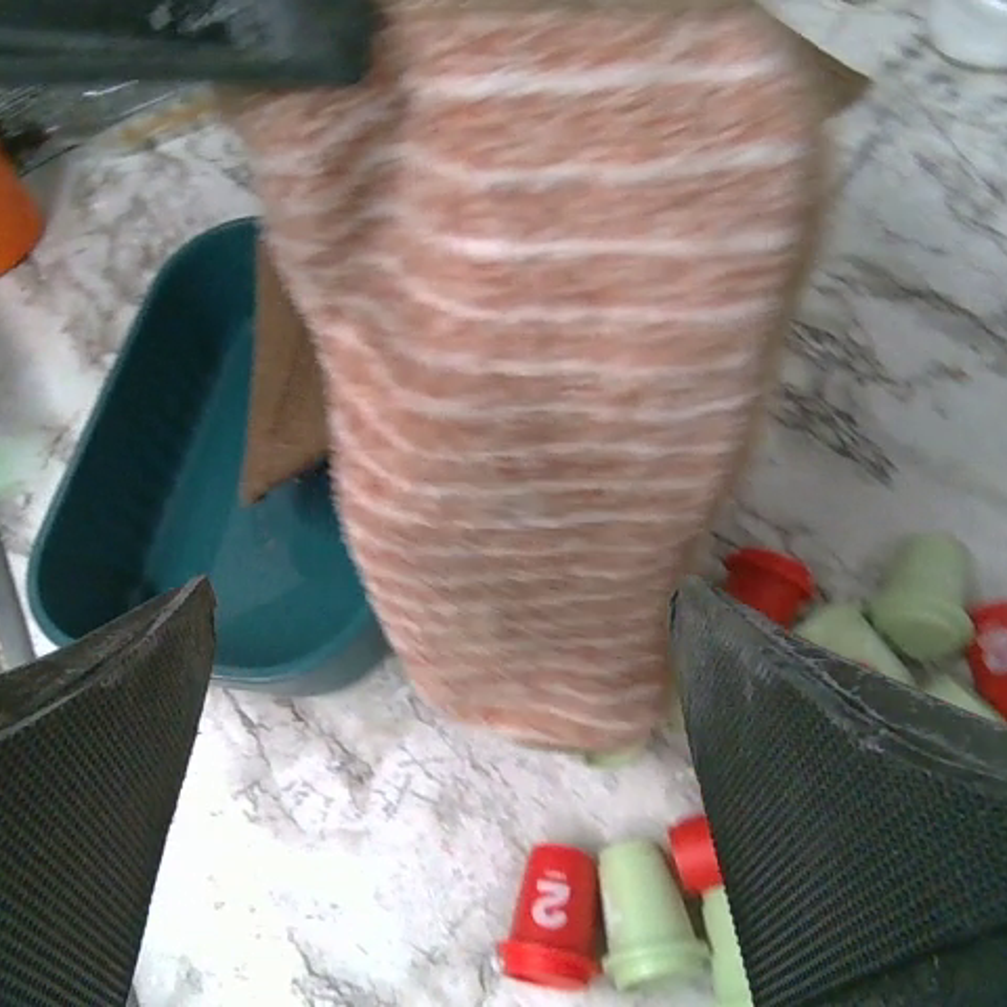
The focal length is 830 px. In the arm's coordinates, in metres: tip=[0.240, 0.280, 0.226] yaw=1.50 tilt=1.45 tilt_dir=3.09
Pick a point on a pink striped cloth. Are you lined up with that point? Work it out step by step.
Pink striped cloth: at (540, 236)
Where the gripper would land if lowered straight down: (539, 835)
Gap right in the picture ≈ 0.029 m
Gap up in the picture ≈ 0.048 m
Picture right, in the arm's axes = (cos(yaw), sin(yaw)) = (cos(1.50), sin(1.50)) = (0.071, 0.997)
Picture up, in the arm's axes = (-sin(yaw), cos(yaw)) = (-0.997, 0.071)
Move = gap right · picture right + gap up · picture up = 0.029 · (0.071, 0.997) + 0.048 · (-0.997, 0.071) = (-0.046, 0.032) m
Target = tip + move = (0.240, 0.280) + (-0.046, 0.032) = (0.194, 0.312) m
Distance to move = √((-0.046)² + 0.032²) = 0.056 m
Lined up (within 0.02 m)? 0.056 ≥ 0.02, so no
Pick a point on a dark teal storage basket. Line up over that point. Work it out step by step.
Dark teal storage basket: at (147, 515)
Where the gripper would land if lowered straight down: (539, 835)
Gap right in the picture ≈ -0.188 m
Gap up in the picture ≈ 0.158 m
Picture right, in the arm's axes = (cos(yaw), sin(yaw)) = (cos(1.50), sin(1.50)) = (0.071, 0.997)
Picture up, in the arm's axes = (-sin(yaw), cos(yaw)) = (-0.997, 0.071)
Move = gap right · picture right + gap up · picture up = -0.188 · (0.071, 0.997) + 0.158 · (-0.997, 0.071) = (-0.171, -0.176) m
Target = tip + move = (0.240, 0.280) + (-0.171, -0.176) = (0.069, 0.104) m
Distance to move = √((-0.171)² + (-0.176)²) = 0.245 m
Lined up already (within 0.02 m)? 0.245 ≥ 0.02, so no
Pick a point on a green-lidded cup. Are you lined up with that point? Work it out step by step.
Green-lidded cup: at (917, 609)
Where the gripper would land if lowered straight down: (539, 835)
Gap right in the picture ≈ 0.149 m
Gap up in the picture ≈ 0.066 m
Picture right, in the arm's axes = (cos(yaw), sin(yaw)) = (cos(1.50), sin(1.50)) = (0.071, 0.997)
Picture up, in the arm's axes = (-sin(yaw), cos(yaw)) = (-0.997, 0.071)
Move = gap right · picture right + gap up · picture up = 0.149 · (0.071, 0.997) + 0.066 · (-0.997, 0.071) = (-0.055, 0.153) m
Target = tip + move = (0.240, 0.280) + (-0.055, 0.153) = (0.185, 0.433) m
Distance to move = √((-0.055)² + 0.153²) = 0.163 m
Lined up (within 0.02 m)? 0.163 ≥ 0.02, so no
